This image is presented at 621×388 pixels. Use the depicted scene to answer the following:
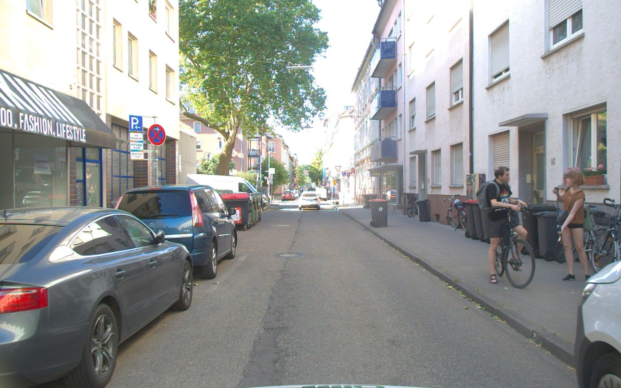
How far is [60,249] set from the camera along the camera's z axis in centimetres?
392

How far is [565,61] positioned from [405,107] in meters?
17.5

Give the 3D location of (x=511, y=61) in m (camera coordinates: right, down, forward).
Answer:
(5.10, -3.20, 13.60)

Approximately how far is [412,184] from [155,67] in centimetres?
1368

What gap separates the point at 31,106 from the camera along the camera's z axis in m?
9.81

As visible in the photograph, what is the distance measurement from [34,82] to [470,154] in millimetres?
12402

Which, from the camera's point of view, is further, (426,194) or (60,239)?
(426,194)

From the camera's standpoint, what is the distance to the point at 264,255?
12312 mm

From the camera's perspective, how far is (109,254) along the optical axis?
4.53 meters

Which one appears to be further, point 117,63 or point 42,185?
point 117,63

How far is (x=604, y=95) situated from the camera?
367 inches

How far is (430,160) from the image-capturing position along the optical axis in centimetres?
2252

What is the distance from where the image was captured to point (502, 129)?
14.3m

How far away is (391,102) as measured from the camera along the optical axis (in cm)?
3056

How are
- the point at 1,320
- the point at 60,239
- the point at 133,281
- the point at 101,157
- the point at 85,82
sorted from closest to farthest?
the point at 1,320 < the point at 60,239 < the point at 133,281 < the point at 85,82 < the point at 101,157

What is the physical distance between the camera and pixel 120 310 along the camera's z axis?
4.50 metres

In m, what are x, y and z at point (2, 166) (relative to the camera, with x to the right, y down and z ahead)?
(-8.21, -0.62, 13.68)

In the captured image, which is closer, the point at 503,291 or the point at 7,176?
the point at 503,291

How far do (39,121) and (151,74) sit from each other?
1234 centimetres

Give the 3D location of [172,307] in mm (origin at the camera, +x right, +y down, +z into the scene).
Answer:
(-1727, 1333, 6286)

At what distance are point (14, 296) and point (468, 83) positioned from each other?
1594cm

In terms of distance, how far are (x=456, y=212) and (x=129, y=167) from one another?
39.8 feet

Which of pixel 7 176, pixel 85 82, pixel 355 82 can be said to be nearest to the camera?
pixel 7 176
